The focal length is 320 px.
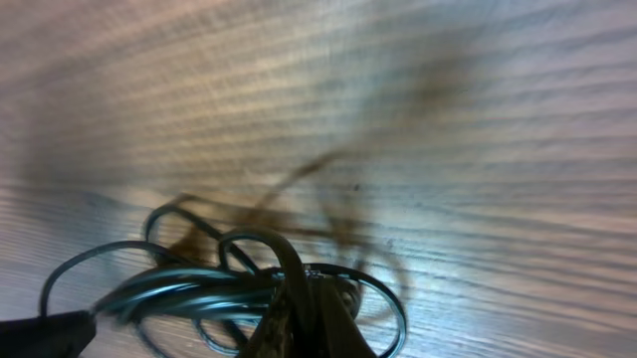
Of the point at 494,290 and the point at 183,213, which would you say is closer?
the point at 494,290

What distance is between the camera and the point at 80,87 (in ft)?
0.590

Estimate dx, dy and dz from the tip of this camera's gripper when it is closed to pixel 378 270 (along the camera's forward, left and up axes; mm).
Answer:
(68, -32, -12)

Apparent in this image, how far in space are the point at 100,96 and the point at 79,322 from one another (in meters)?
0.138

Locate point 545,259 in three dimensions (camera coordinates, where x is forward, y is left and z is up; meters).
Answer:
(0.137, -0.099, -0.035)

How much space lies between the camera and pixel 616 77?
0.110 m

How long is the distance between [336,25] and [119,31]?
0.112 m

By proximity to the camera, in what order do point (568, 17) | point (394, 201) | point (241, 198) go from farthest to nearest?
1. point (241, 198)
2. point (394, 201)
3. point (568, 17)

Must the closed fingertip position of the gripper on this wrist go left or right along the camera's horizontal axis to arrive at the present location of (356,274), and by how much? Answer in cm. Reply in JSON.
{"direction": "right", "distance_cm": 2.1}

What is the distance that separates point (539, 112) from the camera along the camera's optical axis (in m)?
0.120

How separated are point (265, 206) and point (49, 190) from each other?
6.42 inches

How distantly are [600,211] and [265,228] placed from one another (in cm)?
14.5

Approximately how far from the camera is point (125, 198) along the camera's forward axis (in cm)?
19.9

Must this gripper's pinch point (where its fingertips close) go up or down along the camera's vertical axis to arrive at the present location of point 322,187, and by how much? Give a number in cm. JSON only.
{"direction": "up", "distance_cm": 3.0}

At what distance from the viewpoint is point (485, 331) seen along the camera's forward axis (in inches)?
6.17

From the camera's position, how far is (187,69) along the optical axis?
156 mm

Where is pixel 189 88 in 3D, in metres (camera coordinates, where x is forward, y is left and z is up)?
(0.160, 0.063, 0.045)

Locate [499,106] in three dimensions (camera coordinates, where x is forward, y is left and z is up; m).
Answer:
(0.123, -0.070, 0.027)

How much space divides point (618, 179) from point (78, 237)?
0.996ft

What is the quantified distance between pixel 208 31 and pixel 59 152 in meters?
0.137

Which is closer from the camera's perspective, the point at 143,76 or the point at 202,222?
the point at 143,76

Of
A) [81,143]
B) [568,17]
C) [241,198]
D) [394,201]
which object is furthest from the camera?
[81,143]

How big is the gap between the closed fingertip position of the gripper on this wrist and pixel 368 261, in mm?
74

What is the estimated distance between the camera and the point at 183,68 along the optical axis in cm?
15.7

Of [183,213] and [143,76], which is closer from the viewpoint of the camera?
[143,76]

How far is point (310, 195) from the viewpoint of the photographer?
16.0cm

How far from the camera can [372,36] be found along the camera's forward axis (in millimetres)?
128
